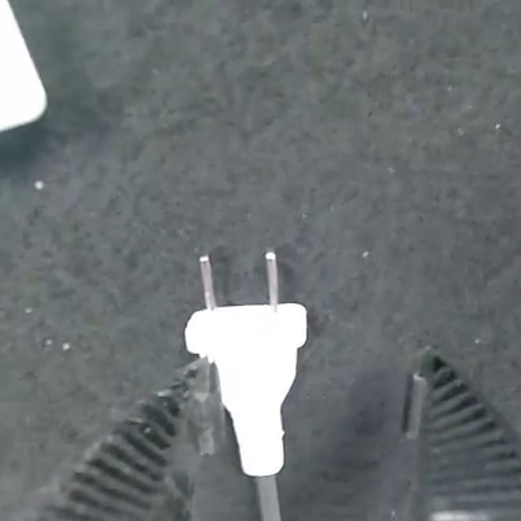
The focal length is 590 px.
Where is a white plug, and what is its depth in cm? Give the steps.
Pixel: (250, 342)
Edges: (190, 350), (295, 369)
Apparent span = sqrt((295 - 190)^2 + (369 - 350)^2) = 107 px
Actual span ≈ 2.3 cm
Distance from the camera = focal length * actual span / apparent span = 590 * 2.3 / 107 = 12.7 cm
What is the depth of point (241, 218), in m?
0.119
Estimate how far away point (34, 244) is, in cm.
11.4
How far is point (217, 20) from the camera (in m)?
0.107
